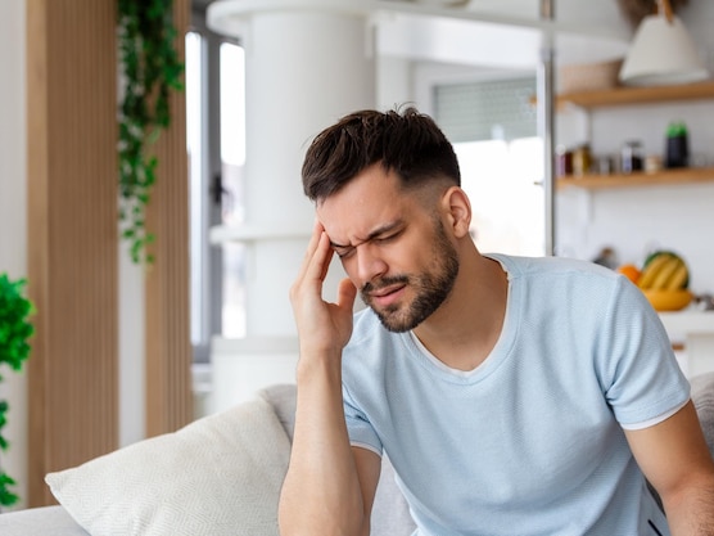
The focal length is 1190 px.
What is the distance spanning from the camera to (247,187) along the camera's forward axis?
13.6ft

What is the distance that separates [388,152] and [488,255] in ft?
0.88

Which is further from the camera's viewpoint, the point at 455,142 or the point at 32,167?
the point at 455,142

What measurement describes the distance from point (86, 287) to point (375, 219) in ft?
8.63

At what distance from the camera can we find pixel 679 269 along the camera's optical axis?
4.25 m

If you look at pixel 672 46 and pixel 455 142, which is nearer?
pixel 672 46

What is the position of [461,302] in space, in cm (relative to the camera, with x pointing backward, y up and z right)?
(-181, -5, 16)

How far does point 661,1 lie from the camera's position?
5109 mm

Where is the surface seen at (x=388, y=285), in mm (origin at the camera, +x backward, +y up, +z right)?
(-1731, -26, 46)

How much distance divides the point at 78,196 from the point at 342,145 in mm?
2513

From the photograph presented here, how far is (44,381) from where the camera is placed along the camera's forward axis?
3.93 metres

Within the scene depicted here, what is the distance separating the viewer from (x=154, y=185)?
4.58 meters

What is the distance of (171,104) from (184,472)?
9.57 ft

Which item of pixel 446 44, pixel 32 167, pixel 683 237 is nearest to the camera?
pixel 32 167

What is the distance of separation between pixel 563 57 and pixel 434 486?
12.3 feet

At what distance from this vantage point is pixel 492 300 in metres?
1.83

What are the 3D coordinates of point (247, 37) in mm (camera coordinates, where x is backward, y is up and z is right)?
(-4158, 804, -384)

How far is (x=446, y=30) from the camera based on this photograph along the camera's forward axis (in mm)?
4753

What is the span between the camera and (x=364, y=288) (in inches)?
68.4

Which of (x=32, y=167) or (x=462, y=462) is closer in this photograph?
(x=462, y=462)

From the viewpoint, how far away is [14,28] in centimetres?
393

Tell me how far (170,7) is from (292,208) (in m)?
1.00

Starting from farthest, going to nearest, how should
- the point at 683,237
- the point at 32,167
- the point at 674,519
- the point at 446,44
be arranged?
1. the point at 683,237
2. the point at 446,44
3. the point at 32,167
4. the point at 674,519
